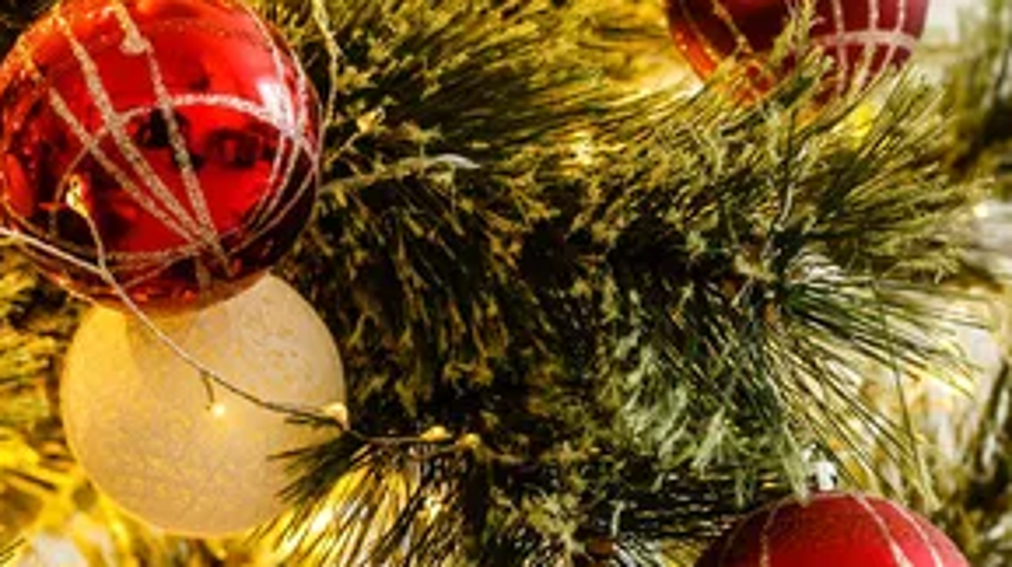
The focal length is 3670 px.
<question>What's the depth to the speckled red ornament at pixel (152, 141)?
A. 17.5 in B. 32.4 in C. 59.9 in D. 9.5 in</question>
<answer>B</answer>
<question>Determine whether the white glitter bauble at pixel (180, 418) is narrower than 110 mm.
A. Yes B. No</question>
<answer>A</answer>
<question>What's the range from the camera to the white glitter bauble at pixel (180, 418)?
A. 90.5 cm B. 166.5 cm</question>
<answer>A</answer>
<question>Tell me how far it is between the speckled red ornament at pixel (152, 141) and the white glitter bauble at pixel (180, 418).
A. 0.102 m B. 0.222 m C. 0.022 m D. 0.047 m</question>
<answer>A</answer>
